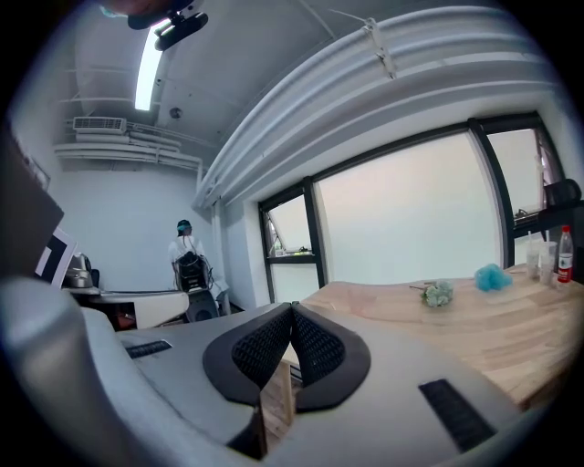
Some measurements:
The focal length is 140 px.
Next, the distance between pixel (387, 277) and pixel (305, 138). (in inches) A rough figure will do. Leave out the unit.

57

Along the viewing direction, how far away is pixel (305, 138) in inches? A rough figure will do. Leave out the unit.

44

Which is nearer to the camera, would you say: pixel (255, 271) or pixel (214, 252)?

pixel (255, 271)

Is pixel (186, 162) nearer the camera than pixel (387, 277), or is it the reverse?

pixel (387, 277)

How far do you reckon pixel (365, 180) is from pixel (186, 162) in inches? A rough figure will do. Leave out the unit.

105

